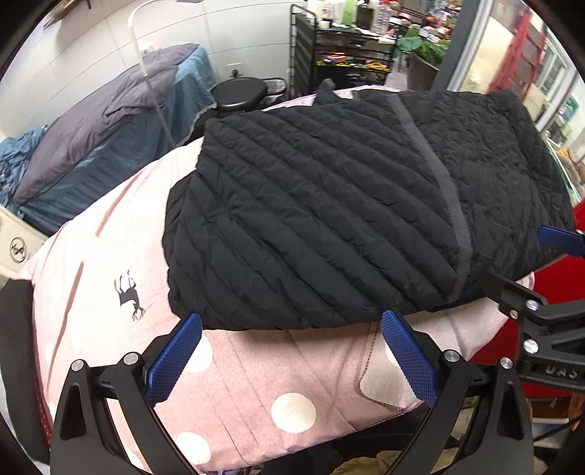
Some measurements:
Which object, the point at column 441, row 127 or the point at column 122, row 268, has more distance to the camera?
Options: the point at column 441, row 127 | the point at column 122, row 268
the point at column 122, row 268
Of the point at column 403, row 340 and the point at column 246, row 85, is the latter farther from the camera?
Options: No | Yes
Yes
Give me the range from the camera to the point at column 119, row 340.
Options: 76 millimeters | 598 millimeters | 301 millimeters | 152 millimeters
301 millimeters
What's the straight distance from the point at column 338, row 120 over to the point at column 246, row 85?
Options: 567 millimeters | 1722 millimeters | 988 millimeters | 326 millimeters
988 millimeters
